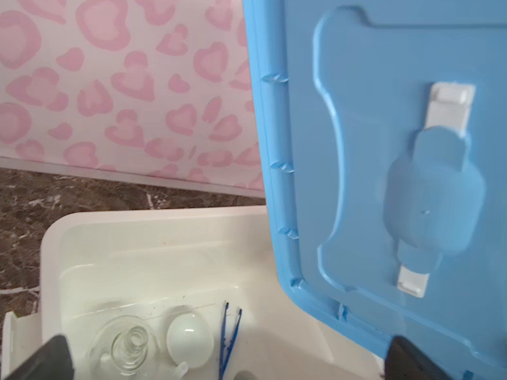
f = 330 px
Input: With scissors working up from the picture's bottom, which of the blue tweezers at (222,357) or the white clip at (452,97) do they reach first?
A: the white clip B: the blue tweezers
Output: B
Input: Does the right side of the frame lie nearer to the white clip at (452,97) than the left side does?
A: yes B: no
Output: A
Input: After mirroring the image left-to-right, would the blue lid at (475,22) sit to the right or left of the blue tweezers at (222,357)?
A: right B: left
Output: B
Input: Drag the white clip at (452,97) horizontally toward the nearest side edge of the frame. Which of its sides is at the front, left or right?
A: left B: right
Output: B
